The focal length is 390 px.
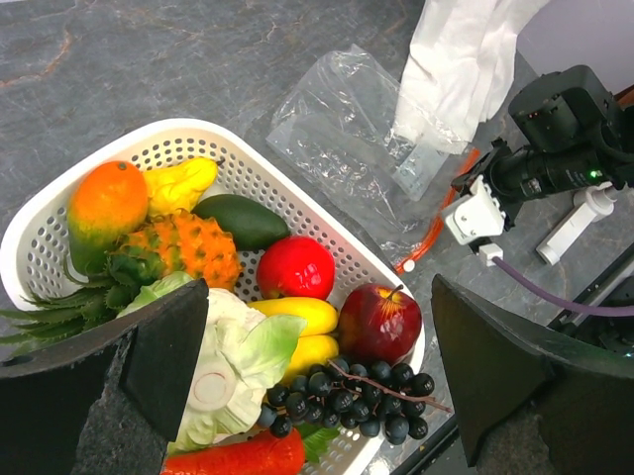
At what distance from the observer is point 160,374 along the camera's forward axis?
107 mm

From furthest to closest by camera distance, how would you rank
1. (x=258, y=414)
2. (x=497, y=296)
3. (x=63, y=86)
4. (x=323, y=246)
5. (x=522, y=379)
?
(x=497, y=296) > (x=63, y=86) > (x=323, y=246) > (x=258, y=414) > (x=522, y=379)

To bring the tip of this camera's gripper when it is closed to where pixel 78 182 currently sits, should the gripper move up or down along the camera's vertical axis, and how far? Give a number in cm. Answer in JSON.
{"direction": "up", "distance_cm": 6.8}

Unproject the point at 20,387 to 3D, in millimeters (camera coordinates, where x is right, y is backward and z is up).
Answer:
(-45, -57, -22)

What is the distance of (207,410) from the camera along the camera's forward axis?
245 mm

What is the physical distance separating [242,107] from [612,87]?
0.672m

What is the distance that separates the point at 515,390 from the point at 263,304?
0.281 meters

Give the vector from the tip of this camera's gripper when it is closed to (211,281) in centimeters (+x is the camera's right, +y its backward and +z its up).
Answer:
(-9.3, -18.0, -1.8)

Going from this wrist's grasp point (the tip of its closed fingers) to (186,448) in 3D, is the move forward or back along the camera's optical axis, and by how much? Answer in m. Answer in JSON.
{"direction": "forward", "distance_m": 0.111}

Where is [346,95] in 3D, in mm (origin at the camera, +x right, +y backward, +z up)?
(36, -587, 218)

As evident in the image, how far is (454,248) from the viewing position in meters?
0.545

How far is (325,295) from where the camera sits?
0.390 meters

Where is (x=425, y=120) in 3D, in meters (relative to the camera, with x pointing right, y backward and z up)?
(0.161, -0.606, 0.186)

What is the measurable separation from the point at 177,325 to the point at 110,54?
1.653 ft

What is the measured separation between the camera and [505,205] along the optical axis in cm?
44.8

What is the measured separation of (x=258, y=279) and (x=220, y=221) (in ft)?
0.230

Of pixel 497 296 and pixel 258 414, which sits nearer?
pixel 258 414

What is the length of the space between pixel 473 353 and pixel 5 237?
0.349 metres

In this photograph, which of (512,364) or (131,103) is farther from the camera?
(131,103)

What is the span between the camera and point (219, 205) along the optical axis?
39.8cm

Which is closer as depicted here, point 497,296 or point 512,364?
point 512,364

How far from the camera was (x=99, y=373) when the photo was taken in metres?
0.077

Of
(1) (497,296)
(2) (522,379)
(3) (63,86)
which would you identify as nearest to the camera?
(2) (522,379)

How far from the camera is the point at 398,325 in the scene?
1.121 feet

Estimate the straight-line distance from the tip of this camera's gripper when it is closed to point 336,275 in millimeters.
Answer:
294

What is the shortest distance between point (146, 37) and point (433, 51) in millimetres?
452

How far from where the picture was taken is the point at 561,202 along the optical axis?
0.652 meters
